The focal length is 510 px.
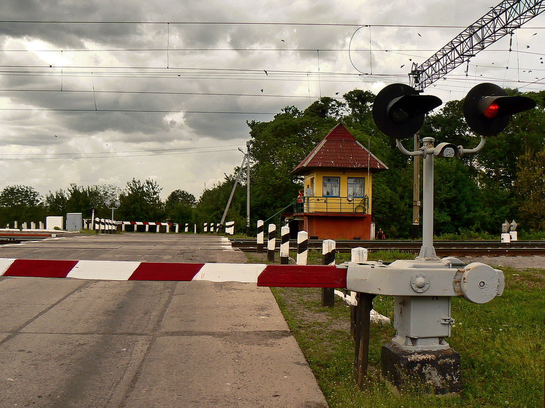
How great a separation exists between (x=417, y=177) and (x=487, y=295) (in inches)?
939

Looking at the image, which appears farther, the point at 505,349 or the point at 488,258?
the point at 488,258

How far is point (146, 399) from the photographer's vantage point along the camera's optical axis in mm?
3910

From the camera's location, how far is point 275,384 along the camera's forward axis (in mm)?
4262

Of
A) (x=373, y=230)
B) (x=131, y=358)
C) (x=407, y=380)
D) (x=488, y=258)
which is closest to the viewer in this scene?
(x=407, y=380)

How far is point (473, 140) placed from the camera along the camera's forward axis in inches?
1994

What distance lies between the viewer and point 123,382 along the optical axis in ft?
14.1

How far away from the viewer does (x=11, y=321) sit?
20.7 feet

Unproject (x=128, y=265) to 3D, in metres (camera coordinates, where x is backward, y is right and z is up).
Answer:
(-4.39, -1.24, -0.52)

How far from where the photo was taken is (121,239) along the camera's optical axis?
24.6 metres

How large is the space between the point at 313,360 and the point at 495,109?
2.88 meters

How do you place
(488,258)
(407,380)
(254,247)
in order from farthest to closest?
1. (254,247)
2. (488,258)
3. (407,380)

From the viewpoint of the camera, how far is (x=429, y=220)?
173 inches

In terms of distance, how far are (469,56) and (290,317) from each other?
20.7 m

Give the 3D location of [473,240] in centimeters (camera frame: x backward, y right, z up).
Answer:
(-2609, 1025, -187)

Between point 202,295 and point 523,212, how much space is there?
1553 inches

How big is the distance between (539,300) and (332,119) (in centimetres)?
4309

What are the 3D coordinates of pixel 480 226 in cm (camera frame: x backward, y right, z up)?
(-4697, 1906, -206)

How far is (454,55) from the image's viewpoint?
24.5 metres

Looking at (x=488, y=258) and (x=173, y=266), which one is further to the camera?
(x=488, y=258)

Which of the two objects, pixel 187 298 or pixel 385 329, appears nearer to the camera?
pixel 385 329

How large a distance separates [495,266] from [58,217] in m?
39.4

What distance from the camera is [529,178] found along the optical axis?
40.9m
